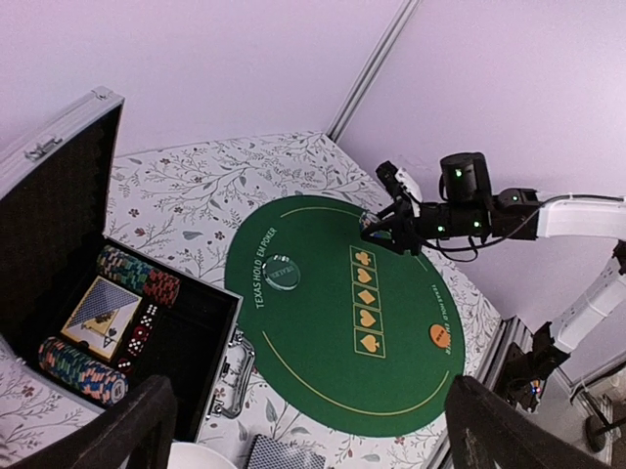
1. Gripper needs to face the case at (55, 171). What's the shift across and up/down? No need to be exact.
8 inches to the left, then 1 inch up.
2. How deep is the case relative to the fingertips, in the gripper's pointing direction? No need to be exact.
6 inches.
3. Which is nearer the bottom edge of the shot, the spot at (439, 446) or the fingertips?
The spot at (439, 446) is nearer the bottom of the shot than the fingertips.
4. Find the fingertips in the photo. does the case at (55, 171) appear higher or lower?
In the photo, the case at (55, 171) appears higher than the fingertips.
